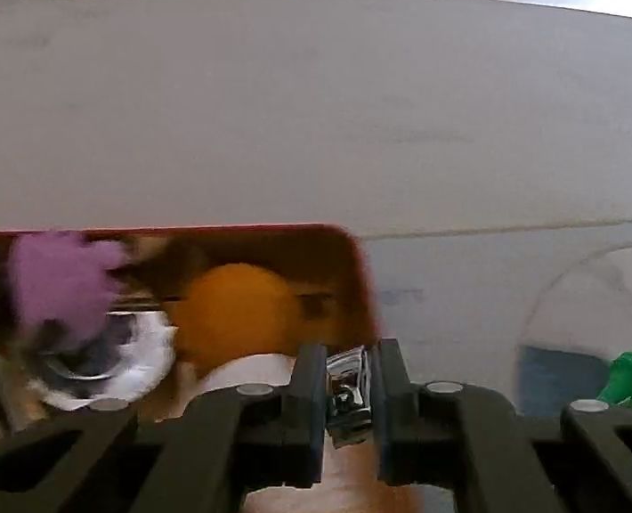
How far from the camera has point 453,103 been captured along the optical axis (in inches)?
18.96

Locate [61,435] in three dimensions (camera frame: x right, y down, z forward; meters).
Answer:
(-0.038, 0.027, 0.092)

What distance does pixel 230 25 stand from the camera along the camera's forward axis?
530mm

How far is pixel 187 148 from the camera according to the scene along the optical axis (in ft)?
1.396

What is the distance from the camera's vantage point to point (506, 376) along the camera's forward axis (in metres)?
0.330

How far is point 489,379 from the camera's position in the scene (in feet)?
1.076

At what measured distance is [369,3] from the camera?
57.5cm

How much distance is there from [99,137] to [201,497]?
0.392m

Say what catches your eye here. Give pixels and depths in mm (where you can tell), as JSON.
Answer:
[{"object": "purple toy", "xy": [60, 272], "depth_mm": 254}, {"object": "red box", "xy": [368, 281]}, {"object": "orange ball", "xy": [239, 308], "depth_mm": 273}, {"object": "metal nail clipper", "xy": [350, 397]}]

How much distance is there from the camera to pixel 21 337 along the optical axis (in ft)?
0.827

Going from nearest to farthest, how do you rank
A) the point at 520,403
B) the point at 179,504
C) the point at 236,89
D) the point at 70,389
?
the point at 179,504 < the point at 70,389 < the point at 520,403 < the point at 236,89

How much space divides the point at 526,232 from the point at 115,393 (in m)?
0.260

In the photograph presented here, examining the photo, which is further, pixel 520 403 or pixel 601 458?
pixel 520 403

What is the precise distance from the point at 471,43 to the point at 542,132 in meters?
0.123

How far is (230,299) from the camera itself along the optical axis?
0.275 meters

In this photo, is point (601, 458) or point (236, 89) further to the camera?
point (236, 89)

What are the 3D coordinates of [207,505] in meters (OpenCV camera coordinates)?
(-0.012, 0.028, 0.072)
